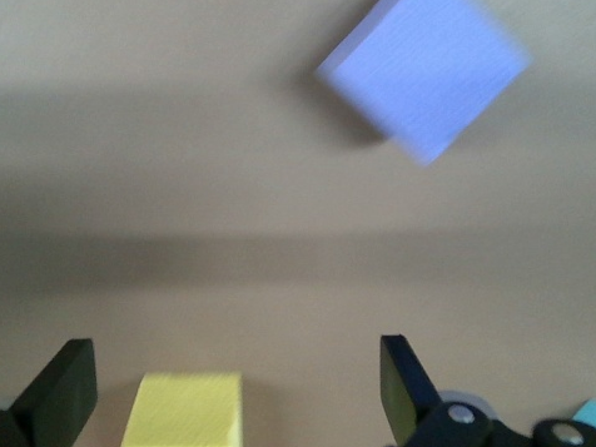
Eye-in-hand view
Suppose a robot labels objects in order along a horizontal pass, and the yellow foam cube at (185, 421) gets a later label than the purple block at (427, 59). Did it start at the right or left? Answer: Right
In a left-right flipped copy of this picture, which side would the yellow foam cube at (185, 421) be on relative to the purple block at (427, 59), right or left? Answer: Right
